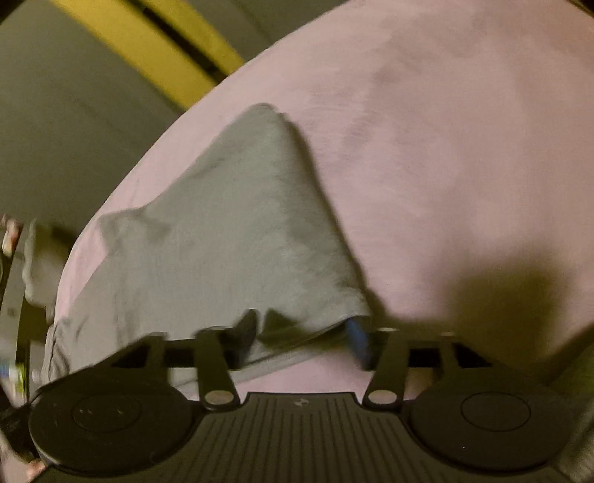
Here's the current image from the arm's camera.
Q1. Am I right that the point at (150, 44) is closer to the camera than the point at (412, 349), or not?
A: No
B: Yes
A1. A: No

Q2. Which sits in front relative to the camera, the point at (469, 288) or the point at (224, 59)?
A: the point at (469, 288)
B: the point at (224, 59)
A2. A: the point at (469, 288)

Q3. So how far is the point at (398, 272) from the point at (373, 52)?
A: 28.8 centimetres
B: 89.4 centimetres
C: 50.7 centimetres
D: 16.3 centimetres
A3. A: 28.8 centimetres

Q4. How long would a straight line from the point at (469, 288) to the point at (412, 349) be?
A: 9.3 centimetres
B: 4.0 centimetres
C: 6.1 centimetres
D: 2.6 centimetres
A4. A: 9.3 centimetres

Q5. By what amount is the point at (104, 141) deeper than the point at (373, 52)?
A: 42.2 centimetres
B: 77.5 centimetres
A5. B: 77.5 centimetres

Q6. distance from camera to the point at (398, 272)?
A: 17.5 centimetres
B: 46.3 centimetres
C: 28.5 centimetres
D: 75.3 centimetres
A6. A: 17.5 centimetres

